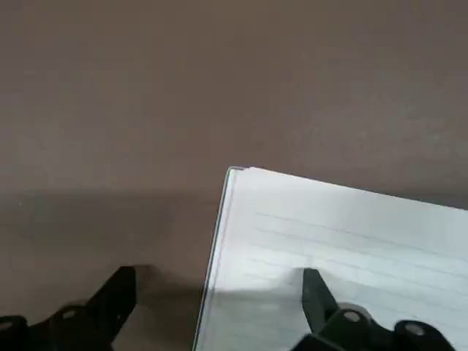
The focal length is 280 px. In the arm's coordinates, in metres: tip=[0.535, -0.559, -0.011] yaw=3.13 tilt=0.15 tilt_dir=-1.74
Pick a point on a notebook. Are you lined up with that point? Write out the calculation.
Notebook: at (387, 254)
Spot straight below the gripper: (220, 271)
Error right in the picture ≈ 0.085 m
Error up in the picture ≈ 0.013 m
Picture right, in the arm's axes = (cos(yaw), sin(yaw)) = (cos(3.13), sin(3.13)) = (-1.000, 0.012)
Picture up, in the arm's axes = (-sin(yaw), cos(yaw)) = (-0.012, -1.000)
Move = error right * picture right + error up * picture up = 0.085 * (-1.000, 0.012) + 0.013 * (-0.012, -1.000) = (-0.085, -0.012) m
Goal = tip + move = (0.535, -0.559) + (-0.085, -0.012) = (0.450, -0.571) m
Length of the move = sqrt((-0.085)^2 + (-0.012)^2) = 0.086 m
Lined up (within 0.02 m)? 0.086 >= 0.02, so no
